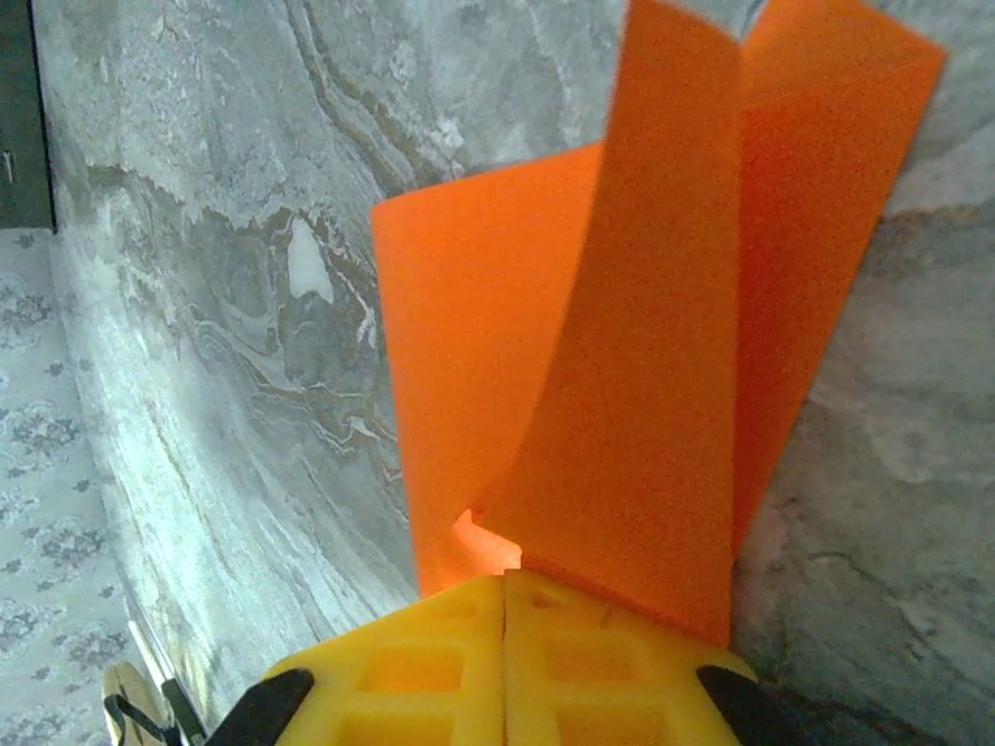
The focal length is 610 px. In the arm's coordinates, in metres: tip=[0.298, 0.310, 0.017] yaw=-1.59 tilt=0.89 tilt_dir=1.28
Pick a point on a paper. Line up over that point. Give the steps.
Paper: at (622, 373)
Going straight down, the gripper lands at: (524, 594)
Offset right in the image ~ 0.024 m
Offset up in the image ~ 0.041 m
Image right, in the arm's axes = (cos(yaw), sin(yaw)) = (cos(-1.59), sin(-1.59)) = (-0.019, -1.000)
Image up, in the arm's axes = (-sin(yaw), cos(yaw)) = (1.000, -0.019)
Move = offset right * image right + offset up * image up = 0.024 * (-0.019, -1.000) + 0.041 * (1.000, -0.019) = (0.041, -0.025) m
New position = tip + move = (0.298, 0.310) + (0.041, -0.025) = (0.339, 0.285) m
Distance to move = sqrt(0.041**2 + (-0.025)**2) = 0.048 m
Lined up before the move (within 0.02 m)? 0.048 >= 0.02, so no
